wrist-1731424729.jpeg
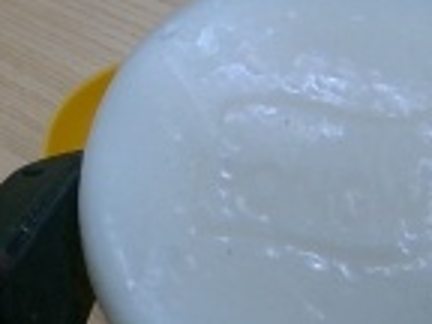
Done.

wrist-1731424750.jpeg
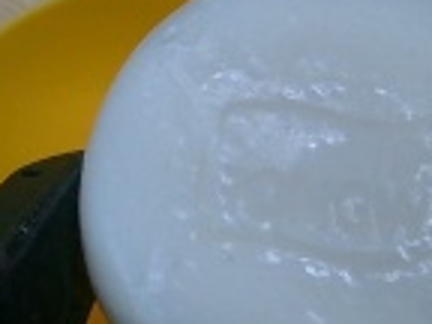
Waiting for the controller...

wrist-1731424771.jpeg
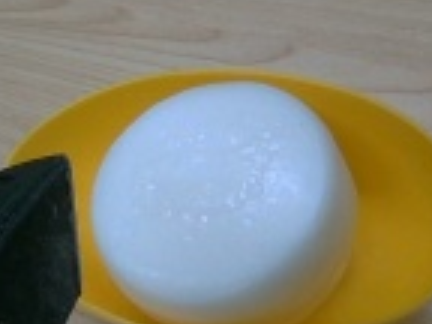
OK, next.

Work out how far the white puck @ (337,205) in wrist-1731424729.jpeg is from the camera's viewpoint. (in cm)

~7.3 centimeters

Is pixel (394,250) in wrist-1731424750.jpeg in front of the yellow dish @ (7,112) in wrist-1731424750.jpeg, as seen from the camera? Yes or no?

Yes

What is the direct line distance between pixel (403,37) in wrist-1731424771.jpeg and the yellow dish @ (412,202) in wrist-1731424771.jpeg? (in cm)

~10.4 centimeters

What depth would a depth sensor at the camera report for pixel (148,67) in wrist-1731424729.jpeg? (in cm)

~8.3 centimeters

